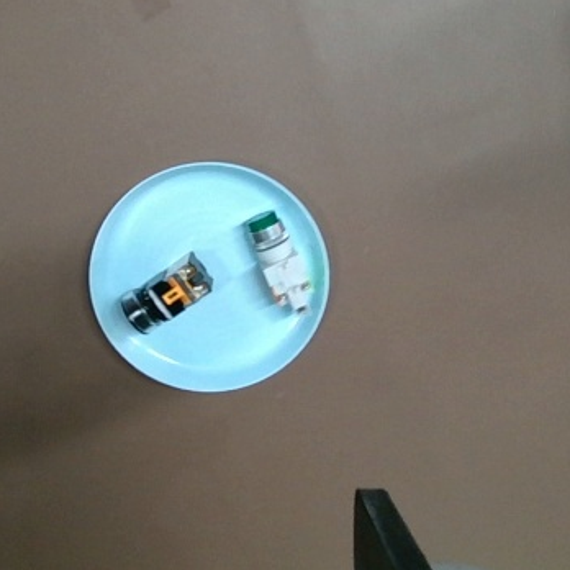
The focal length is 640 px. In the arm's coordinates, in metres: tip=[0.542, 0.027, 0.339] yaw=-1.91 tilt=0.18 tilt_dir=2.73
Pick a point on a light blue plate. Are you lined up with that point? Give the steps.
Light blue plate: at (233, 339)
Spot straight below the gripper: (203, 229)
Offset right in the picture ≈ 0.022 m
Offset up in the picture ≈ -0.091 m
Picture right, in the arm's axes = (cos(yaw), sin(yaw)) = (cos(-1.91), sin(-1.91)) = (-0.333, -0.943)
Picture up, in the arm's axes = (-sin(yaw), cos(yaw)) = (0.943, -0.333)
Move = offset right × picture right + offset up × picture up = 0.022 × (-0.333, -0.943) + (-0.091) × (0.943, -0.333) = (-0.093, 0.010) m
Goal = tip + move = (0.542, 0.027) + (-0.093, 0.010) = (0.449, 0.037) m
Distance to move = √((-0.093)² + 0.010²) = 0.094 m
Lined up (within 0.02 m)? 0.094 ≥ 0.02, so no
